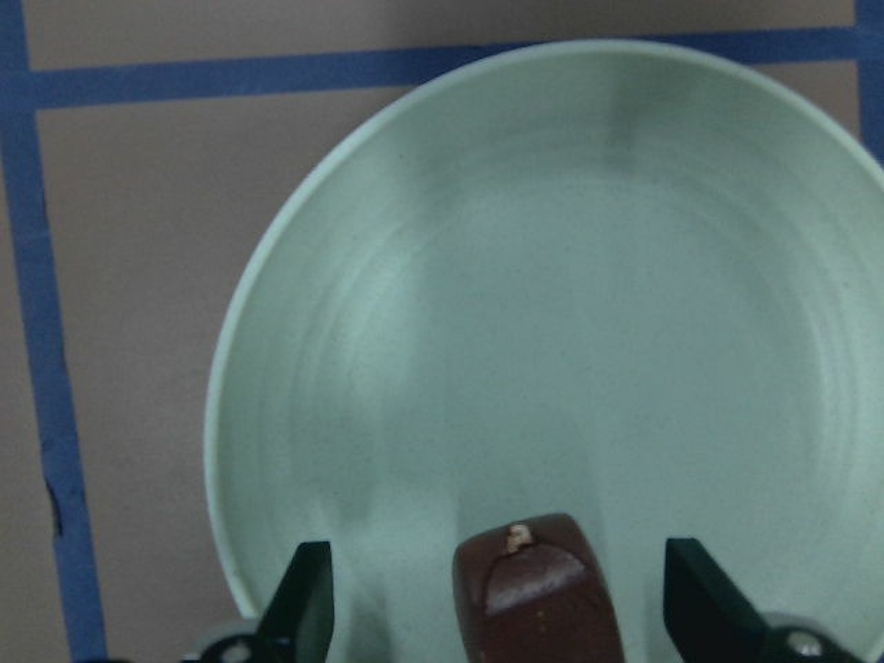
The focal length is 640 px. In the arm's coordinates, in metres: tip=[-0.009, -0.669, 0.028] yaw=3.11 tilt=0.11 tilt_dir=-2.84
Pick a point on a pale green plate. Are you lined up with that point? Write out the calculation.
Pale green plate: pixel (578, 283)
Spot straight below the gripper: (495, 562)
Error right in the image ~ 0.029 m
Error up in the image ~ 0.069 m
Image right, in the arm's axes = (cos(yaw), sin(yaw)) = (cos(3.11), sin(3.11)) = (-1.000, 0.032)
Image up, in the arm's axes = (-sin(yaw), cos(yaw)) = (-0.032, -1.000)
Move = error right * image right + error up * image up = 0.029 * (-1.000, 0.032) + 0.069 * (-0.032, -1.000) = (-0.031, -0.068) m
New position = tip + move = (-0.009, -0.669) + (-0.031, -0.068) = (-0.040, -0.737) m
Distance to move = sqrt((-0.031)**2 + (-0.068)**2) = 0.075 m
Lined up (within 0.02 m)? 0.075 >= 0.02, so no
